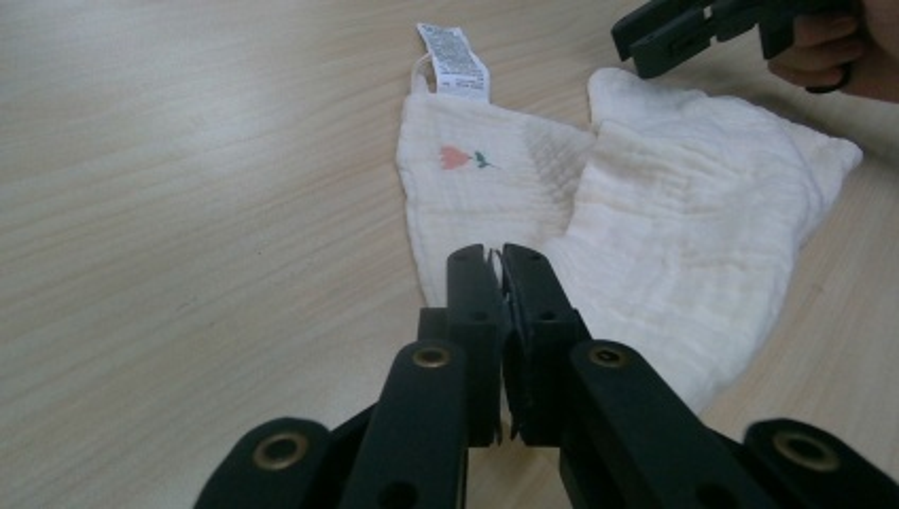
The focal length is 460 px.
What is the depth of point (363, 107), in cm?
22.5
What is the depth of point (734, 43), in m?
0.387
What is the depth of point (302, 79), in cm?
22.9
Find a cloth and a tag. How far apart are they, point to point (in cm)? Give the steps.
Cloth: pixel (668, 206), depth ≈ 19.8 cm
Tag: pixel (461, 68), depth ≈ 26.1 cm
Difference in the image plane ≈ 12.2 cm
Depth difference = 26.1 - 19.8 = 6.3 cm
Distance = √(difference in the image plane² + depth difference²) = √(12.2² + 6.3²) = 13.7 cm
